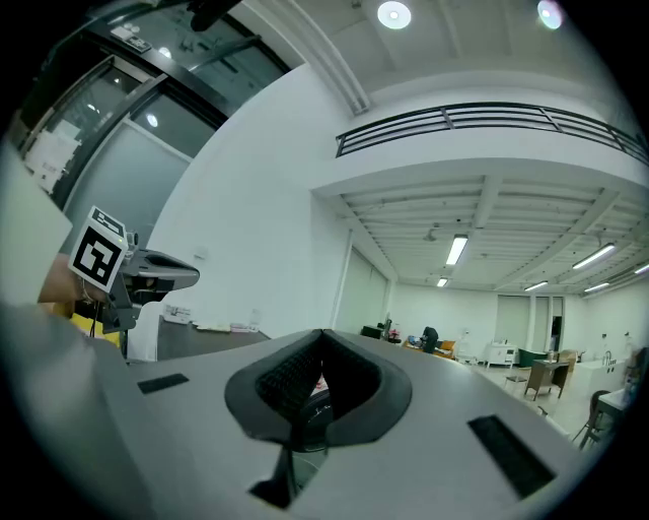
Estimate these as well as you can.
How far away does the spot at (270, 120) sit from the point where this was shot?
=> 124 centimeters
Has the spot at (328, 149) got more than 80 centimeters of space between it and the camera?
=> yes
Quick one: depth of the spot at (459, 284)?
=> 416 centimeters
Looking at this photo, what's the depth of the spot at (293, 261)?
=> 166 centimeters
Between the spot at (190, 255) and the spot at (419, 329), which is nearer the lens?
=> the spot at (190, 255)
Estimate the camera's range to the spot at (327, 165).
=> 180 centimeters
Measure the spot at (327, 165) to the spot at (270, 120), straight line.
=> 86 centimeters
